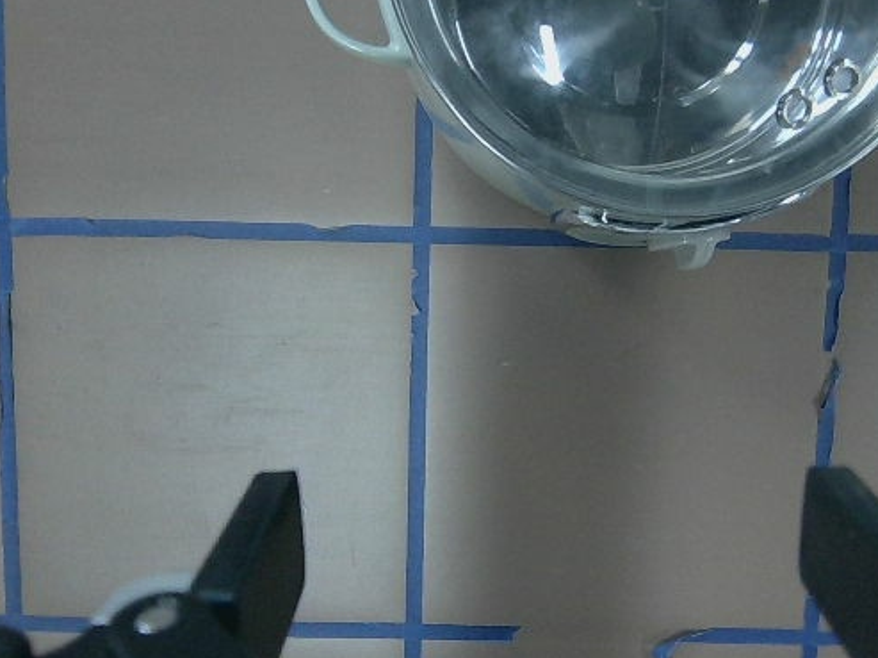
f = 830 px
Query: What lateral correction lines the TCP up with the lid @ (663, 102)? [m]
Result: 0.063 metres to the right
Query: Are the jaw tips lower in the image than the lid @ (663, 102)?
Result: yes
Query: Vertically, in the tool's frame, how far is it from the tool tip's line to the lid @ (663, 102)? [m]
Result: 0.077 metres up
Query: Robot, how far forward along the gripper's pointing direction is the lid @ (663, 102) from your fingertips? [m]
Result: 0.249 metres
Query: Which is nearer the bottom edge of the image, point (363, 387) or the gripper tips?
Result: the gripper tips
